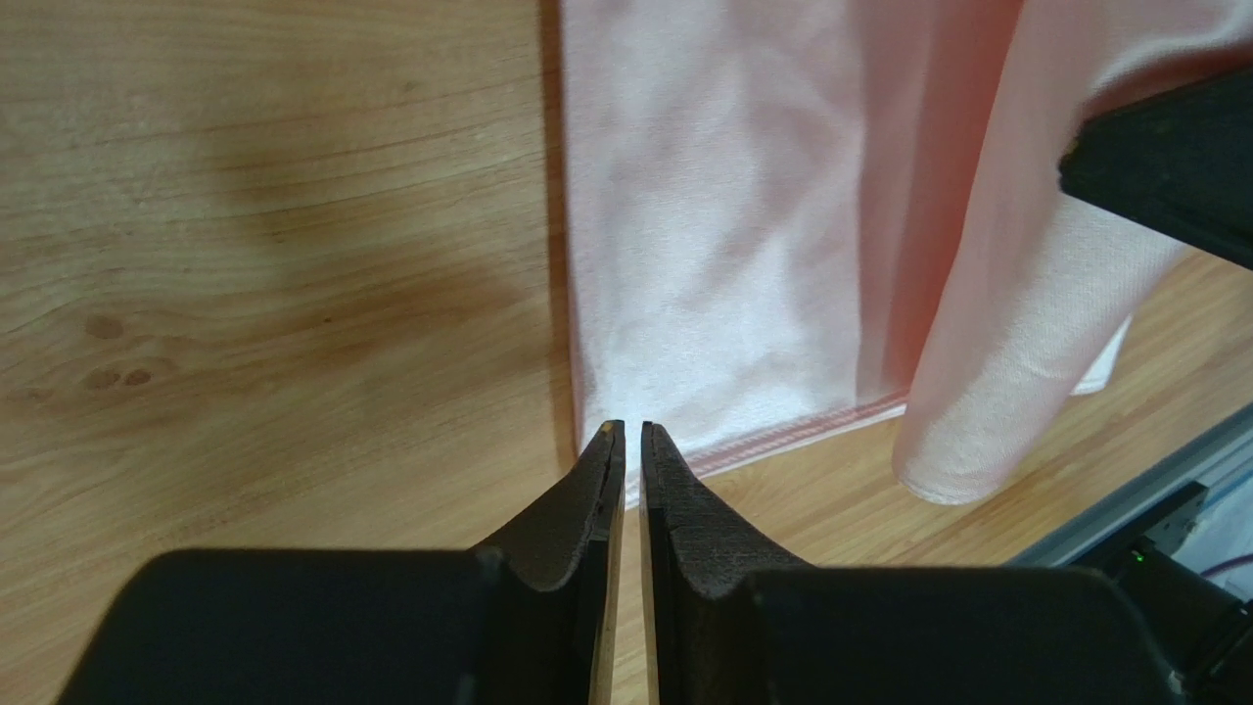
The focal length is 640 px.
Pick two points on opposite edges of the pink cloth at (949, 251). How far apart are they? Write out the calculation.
Physical size ≈ 12.5 cm
Edge pixels: (570, 251), (1180, 251)
Size in the image = 1180 − 570 = 610 px
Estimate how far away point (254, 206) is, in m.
0.12
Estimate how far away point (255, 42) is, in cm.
10.9
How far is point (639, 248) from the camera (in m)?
0.16
